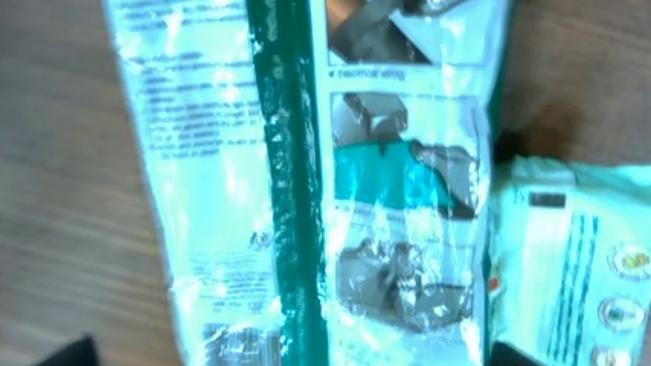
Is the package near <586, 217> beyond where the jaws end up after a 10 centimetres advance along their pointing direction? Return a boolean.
False
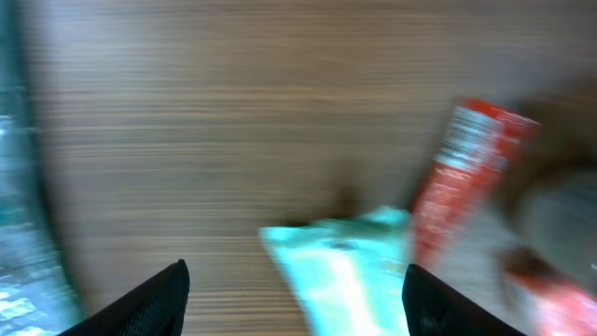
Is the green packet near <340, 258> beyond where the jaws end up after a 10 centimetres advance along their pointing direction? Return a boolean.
False
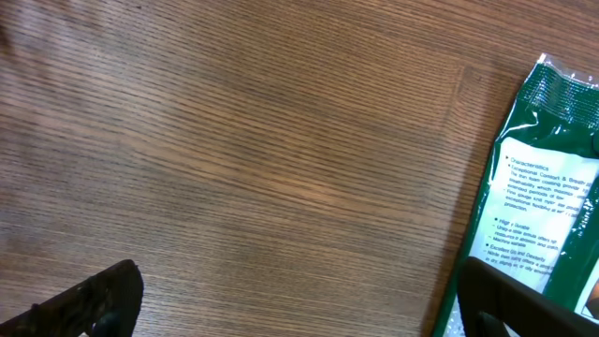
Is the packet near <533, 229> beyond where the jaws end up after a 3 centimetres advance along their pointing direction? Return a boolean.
True
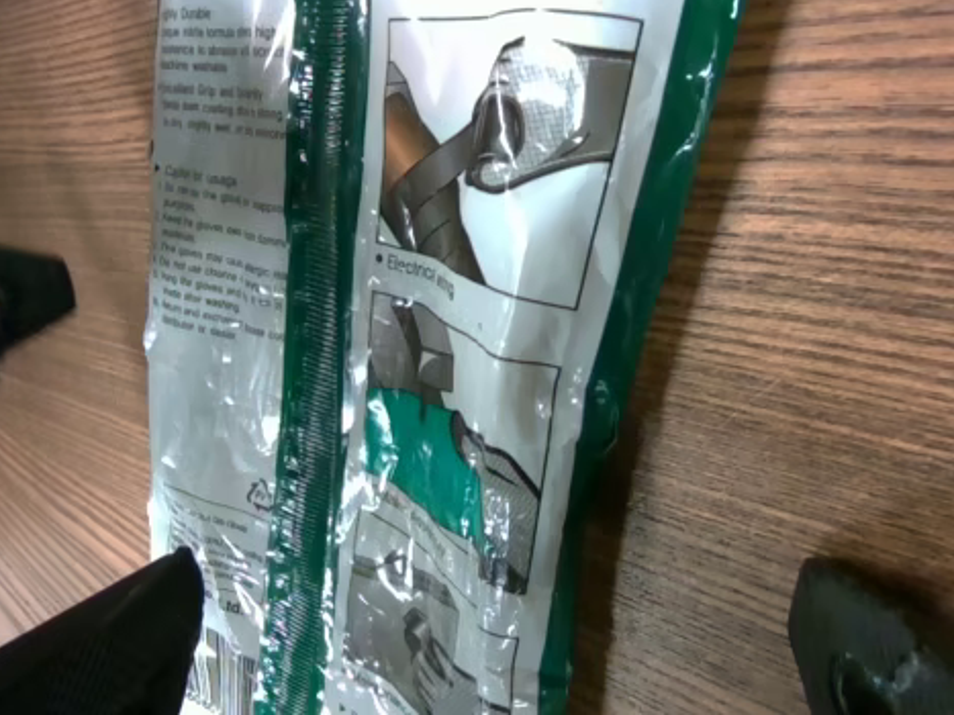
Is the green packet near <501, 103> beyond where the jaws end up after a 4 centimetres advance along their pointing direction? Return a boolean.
False
